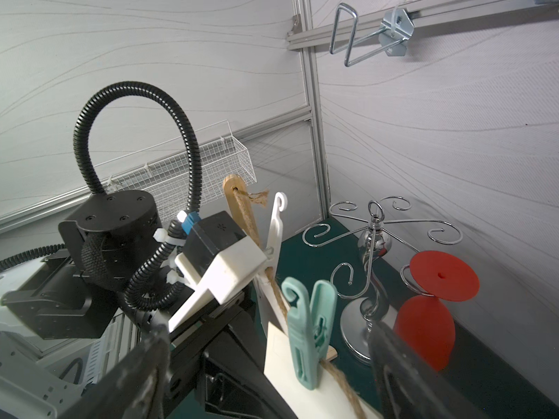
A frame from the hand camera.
**Question:** Estimate depth: the spot at (77, 332). Answer in centimetres. A rough figure will do.
**Answer:** 21 centimetres

**Question:** Estimate depth: the spot at (255, 39). Answer in centimetres. A rough figure will do.
**Answer:** 59 centimetres

**Question:** Estimate depth: the spot at (377, 19). Answer in centimetres. A rough figure will do.
**Answer:** 39 centimetres

